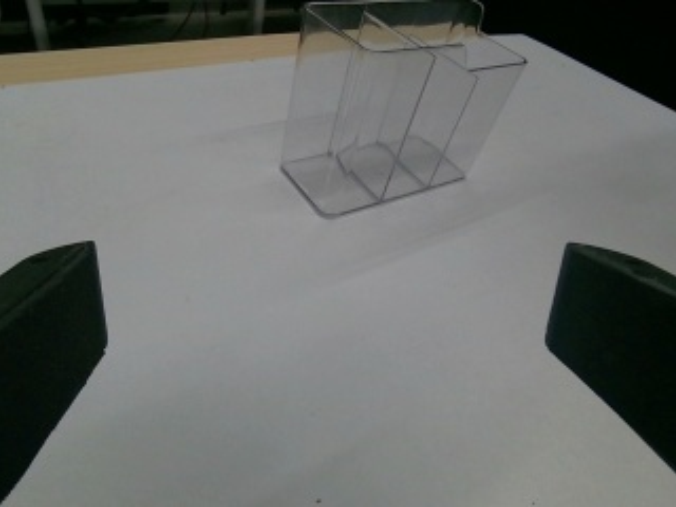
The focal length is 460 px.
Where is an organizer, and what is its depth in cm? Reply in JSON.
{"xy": [402, 79], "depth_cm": 22.6}
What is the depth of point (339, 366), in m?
0.21
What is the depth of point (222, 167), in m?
0.30
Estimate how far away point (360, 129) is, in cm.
23.8
